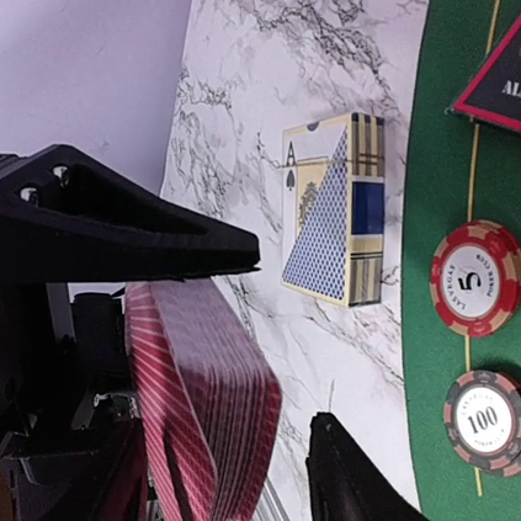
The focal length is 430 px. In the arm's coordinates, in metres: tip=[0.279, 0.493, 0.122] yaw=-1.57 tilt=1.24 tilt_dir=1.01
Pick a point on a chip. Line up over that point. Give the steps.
Chip: at (487, 416)
Where the gripper would land: (228, 437)
Offset right in the picture ~ 0.007 m
Offset up in the picture ~ -0.018 m (as if seen from straight overhead; perspective puts the point's pixel above the landing spot)
Picture right, in the arm's axes = (cos(yaw), sin(yaw)) = (cos(-1.57), sin(-1.57)) = (0.001, -1.000)
Picture up, in the arm's axes = (-sin(yaw), cos(yaw)) = (1.000, 0.001)
Move = offset right * picture right + offset up * picture up = 0.007 * (0.001, -1.000) + (-0.018) * (1.000, 0.001) = (-0.018, -0.007) m
Goal = tip + move = (0.279, 0.493) + (-0.018, -0.007) = (0.261, 0.486) m
Length of the move = sqrt((-0.018)**2 + (-0.007)**2) = 0.019 m
Lined up already (within 0.02 m)? 0.019 < 0.02, so yes
